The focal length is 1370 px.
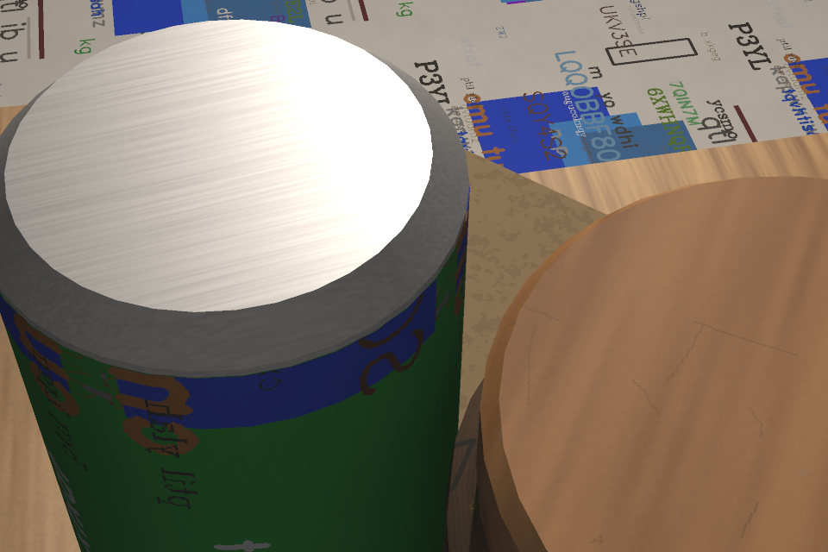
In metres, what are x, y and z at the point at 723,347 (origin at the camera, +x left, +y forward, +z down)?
(-0.035, 0.156, 0.008)

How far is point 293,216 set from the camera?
13.9 cm

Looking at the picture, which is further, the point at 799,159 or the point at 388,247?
the point at 799,159

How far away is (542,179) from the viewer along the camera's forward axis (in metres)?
0.34

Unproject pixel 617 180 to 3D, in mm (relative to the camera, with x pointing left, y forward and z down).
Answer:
(-50, 338, -23)

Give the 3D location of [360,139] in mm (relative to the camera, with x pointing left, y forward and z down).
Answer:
(6, 147, -15)

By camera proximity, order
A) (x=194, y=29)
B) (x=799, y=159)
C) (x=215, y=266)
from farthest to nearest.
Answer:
(x=799, y=159) > (x=194, y=29) > (x=215, y=266)

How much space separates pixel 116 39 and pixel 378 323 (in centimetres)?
159.4

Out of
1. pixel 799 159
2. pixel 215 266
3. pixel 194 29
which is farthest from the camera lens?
pixel 799 159

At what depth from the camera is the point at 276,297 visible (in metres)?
0.13

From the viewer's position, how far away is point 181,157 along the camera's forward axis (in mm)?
145

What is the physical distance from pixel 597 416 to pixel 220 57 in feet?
0.19

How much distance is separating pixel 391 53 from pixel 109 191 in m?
1.53

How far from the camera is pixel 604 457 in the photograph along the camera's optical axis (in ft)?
0.48

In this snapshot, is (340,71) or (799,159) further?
(799,159)

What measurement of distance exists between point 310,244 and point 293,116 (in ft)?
0.06

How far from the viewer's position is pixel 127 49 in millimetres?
157

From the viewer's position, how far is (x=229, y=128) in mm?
148

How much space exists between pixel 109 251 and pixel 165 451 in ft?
0.07

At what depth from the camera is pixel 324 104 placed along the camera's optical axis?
150mm

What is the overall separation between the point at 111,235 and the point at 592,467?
55 mm

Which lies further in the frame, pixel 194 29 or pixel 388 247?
pixel 194 29

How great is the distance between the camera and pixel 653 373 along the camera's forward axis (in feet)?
0.50
